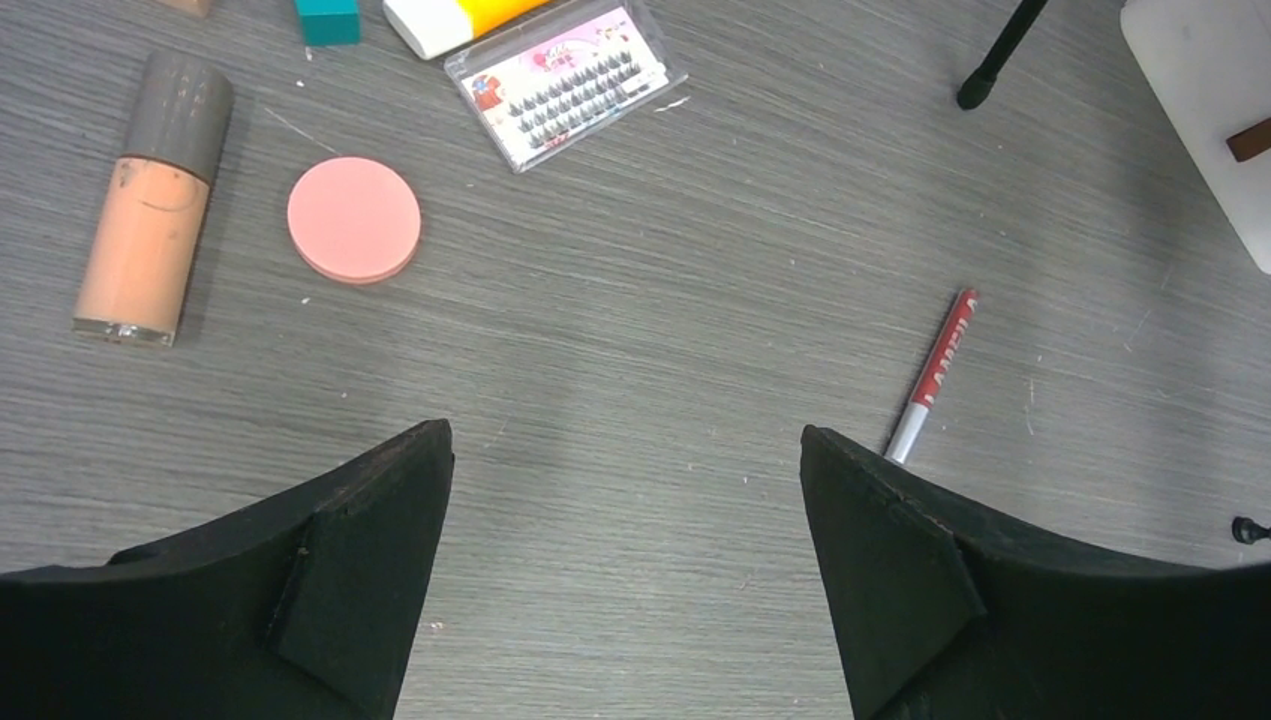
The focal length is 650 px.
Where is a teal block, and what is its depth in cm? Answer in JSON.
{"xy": [342, 30], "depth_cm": 29.5}
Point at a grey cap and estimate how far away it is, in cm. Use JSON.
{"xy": [183, 104], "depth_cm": 25.5}
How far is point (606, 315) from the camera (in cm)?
33.8
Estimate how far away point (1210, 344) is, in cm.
52.0
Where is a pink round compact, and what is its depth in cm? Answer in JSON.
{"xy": [355, 221], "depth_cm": 28.3}
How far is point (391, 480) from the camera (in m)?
0.11
